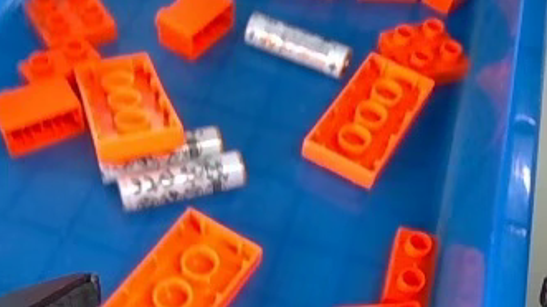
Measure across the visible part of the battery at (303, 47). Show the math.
Physical span ≈ 4.6 cm
Opposite edges: (246, 26), (348, 64)
Span in the image = √((348 − 246)² + (64 − 26)²) = 109 px
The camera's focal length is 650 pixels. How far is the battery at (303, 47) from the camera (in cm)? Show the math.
Distance from the camera = focal length × physical span / span in the image = 650 × 4.6 / 109 = 27.4 cm
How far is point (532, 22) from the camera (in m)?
0.223
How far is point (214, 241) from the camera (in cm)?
21.8
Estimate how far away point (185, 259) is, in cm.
21.2
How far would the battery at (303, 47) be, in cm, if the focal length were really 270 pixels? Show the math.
Distance from the camera = focal length × physical span / span in the image = 270 × 4.6 / 109 = 11.4 cm
